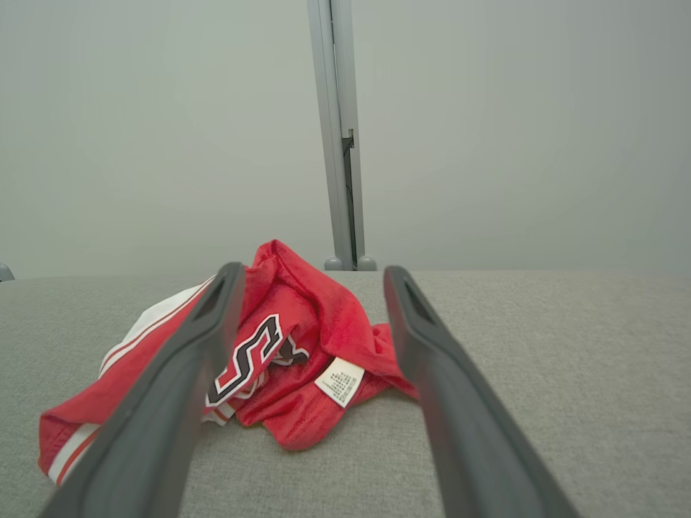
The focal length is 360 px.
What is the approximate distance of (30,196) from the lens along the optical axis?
77.2 centimetres

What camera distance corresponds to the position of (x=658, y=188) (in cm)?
59.3

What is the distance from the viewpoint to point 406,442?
221mm

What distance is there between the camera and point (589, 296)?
36.0 centimetres

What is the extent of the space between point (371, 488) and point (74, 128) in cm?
86.2

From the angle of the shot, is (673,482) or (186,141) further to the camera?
(186,141)

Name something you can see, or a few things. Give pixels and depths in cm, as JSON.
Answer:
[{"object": "metal post", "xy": [339, 144], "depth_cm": 63.9}]

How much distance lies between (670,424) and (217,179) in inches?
27.95

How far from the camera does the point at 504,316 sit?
0.334 metres

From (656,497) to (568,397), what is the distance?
0.069 metres

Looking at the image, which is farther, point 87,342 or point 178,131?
point 178,131

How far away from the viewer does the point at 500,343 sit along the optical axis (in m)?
0.298

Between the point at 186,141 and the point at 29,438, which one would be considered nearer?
the point at 29,438

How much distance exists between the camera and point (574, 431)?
0.223 metres

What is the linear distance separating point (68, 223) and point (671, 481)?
1.063 metres

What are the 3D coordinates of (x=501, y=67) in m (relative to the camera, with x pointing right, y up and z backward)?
(0.240, 0.295, -0.549)

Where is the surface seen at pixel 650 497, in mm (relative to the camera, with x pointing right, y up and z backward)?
(160, -126, -186)

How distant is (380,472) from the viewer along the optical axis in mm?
206
